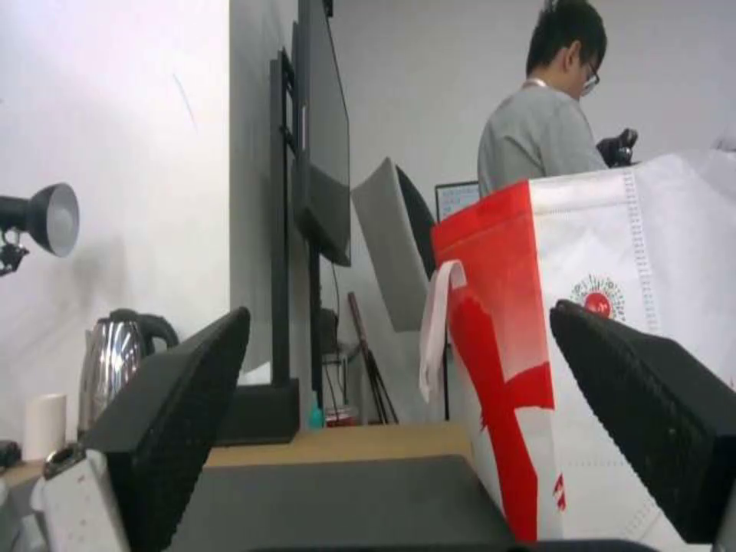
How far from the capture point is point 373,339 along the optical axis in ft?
9.645

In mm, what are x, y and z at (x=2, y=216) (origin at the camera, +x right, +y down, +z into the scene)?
(-767, -98, 771)

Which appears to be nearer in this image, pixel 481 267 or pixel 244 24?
pixel 481 267

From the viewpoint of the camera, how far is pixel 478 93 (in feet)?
9.712

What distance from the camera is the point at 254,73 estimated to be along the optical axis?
3.657 ft

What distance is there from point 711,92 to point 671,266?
11.152 ft

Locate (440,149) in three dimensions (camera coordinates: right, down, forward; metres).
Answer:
(0.570, -0.774, 2.981)

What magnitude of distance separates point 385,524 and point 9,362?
1.127 m

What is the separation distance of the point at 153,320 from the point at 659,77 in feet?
11.398

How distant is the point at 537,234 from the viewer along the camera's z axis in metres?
0.339

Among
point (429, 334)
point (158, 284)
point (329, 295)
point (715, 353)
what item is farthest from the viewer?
point (329, 295)

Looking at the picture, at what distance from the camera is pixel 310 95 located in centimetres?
91.6

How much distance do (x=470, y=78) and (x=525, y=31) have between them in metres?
0.501

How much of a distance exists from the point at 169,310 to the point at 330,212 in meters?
0.517

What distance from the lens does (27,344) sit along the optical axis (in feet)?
3.171

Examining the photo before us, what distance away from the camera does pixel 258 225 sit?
1.126m

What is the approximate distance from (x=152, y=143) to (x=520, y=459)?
102.9 cm

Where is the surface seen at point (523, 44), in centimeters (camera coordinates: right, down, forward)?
(121.7, -139.3, 291.7)

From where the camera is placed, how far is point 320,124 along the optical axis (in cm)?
103.9

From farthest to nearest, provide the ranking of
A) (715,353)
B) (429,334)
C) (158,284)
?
(158,284)
(429,334)
(715,353)

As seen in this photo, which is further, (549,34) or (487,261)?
(549,34)

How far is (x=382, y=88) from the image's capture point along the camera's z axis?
310.9 centimetres

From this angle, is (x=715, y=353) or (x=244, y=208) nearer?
(x=715, y=353)
